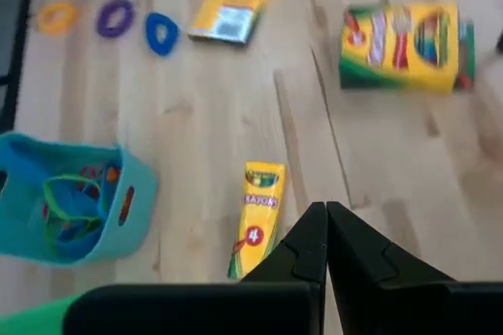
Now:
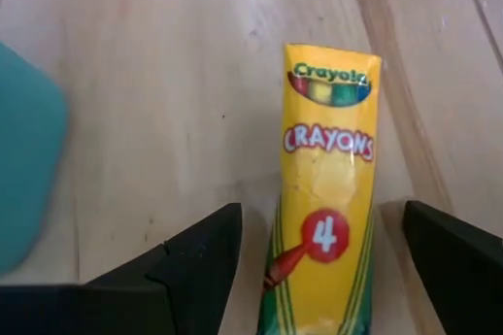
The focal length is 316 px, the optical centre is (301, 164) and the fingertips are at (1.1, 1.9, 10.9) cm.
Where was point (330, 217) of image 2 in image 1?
[256, 229]
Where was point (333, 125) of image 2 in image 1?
[260, 194]
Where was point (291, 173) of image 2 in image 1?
[243, 212]
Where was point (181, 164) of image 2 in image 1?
[203, 207]
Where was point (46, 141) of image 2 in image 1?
[151, 196]
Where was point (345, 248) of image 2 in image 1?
[261, 240]
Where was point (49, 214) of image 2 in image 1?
[149, 226]
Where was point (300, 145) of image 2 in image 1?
[247, 202]
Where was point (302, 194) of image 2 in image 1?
[246, 220]
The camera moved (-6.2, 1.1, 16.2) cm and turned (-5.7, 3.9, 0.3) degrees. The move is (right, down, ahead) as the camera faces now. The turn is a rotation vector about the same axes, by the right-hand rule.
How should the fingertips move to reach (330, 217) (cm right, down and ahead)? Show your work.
Match in image 1: (256, 229)
Lens distortion: small
Without the rotation = (256, 229) rotated by (5.7, -3.9, -0.3) degrees = (235, 198)
Disparity in x = 235 - 330 = -95 px
Pixels from centre = 235 - 301 = -66 px
Depth = (focal length * move right - pixels from centre * move ahead) / disparity = (316 * (-6.2) - (-66) * 16.2) / (-95) = (-1959.2 - (-1069.2)) / (-95) = -890 / (-95) = 9.4 cm
Right of the camera = (x - centre x) * depth / focal length = (330 - 301) * 9.4 / 316 = 0.9 cm
Down from the camera = (y - centre y) * depth / focal length = (217 - 164) * 9.4 / 316 = 1.6 cm
Offset = (right, down, depth) - fingertips = (0.9, 1.6, 9.4) - (1.1, 1.9, 10.9) = (-0.2, -0.3, -1.5) cm
Would closing now pinch that exact spot? yes
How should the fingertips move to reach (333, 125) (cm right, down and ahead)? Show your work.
Match in image 1: (260, 194)
Lens distortion: small
Without the rotation = (260, 194) rotated by (5.7, -3.9, -0.3) degrees = (238, 163)
Disparity in x = 238 - 333 = -95 px
Pixels from centre = 238 - 301 = -63 px
Depth = (focal length * move right - pixels from centre * move ahead) / disparity = (316 * (-6.2) - (-63) * 16.2) / (-95) = (-1959.2 - (-1020.6)) / (-95) = -938.6 / (-95) = 9.9 cm
Right of the camera = (x - centre x) * depth / focal length = (333 - 301) * 9.9 / 316 = 1.0 cm
Down from the camera = (y - centre y) * depth / focal length = (125 - 164) * 9.9 / 316 = -1.2 cm
Offset = (right, down, depth) - fingertips = (1.0, -1.2, 9.9) - (1.1, 1.9, 10.9) = (-0.1, -3.1, -1.0) cm
Would closing now pinch that exact spot? no
